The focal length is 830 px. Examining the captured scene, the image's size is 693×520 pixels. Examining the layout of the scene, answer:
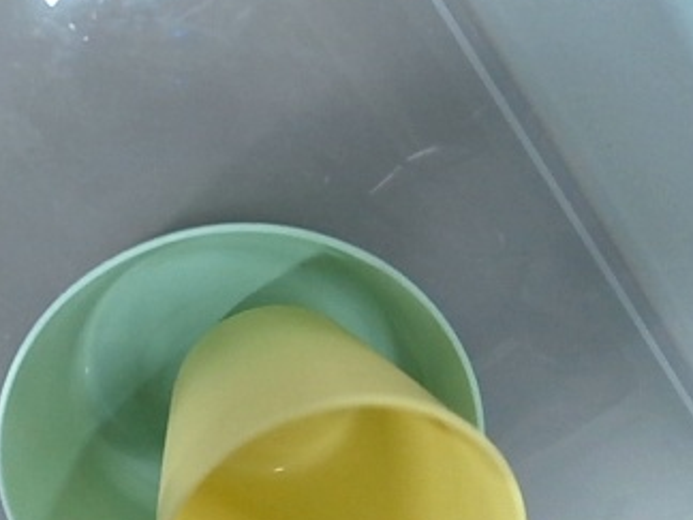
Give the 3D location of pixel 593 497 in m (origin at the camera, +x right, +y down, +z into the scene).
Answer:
(0.079, 0.077, 0.278)

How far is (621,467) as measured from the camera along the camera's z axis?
0.28m

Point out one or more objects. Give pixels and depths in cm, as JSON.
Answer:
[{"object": "cup", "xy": [341, 501], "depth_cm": 22.7}, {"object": "bowl", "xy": [75, 407], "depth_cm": 23.2}]

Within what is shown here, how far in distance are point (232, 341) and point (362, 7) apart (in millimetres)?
93

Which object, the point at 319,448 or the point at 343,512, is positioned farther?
the point at 319,448

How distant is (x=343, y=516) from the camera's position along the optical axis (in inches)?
8.78

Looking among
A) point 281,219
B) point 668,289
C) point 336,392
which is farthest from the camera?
point 668,289

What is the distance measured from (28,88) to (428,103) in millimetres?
106

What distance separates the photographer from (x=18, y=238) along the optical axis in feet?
0.73

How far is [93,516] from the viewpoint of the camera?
0.23 m

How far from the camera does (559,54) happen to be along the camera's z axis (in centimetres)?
22.5

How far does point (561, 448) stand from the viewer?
0.27 m

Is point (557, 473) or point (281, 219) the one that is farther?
point (557, 473)

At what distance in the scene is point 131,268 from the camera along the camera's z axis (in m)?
0.23

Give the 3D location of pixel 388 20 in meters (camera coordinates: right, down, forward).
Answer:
(0.010, -0.062, 0.220)

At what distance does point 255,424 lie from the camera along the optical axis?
16.0cm

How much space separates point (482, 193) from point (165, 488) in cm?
12.3
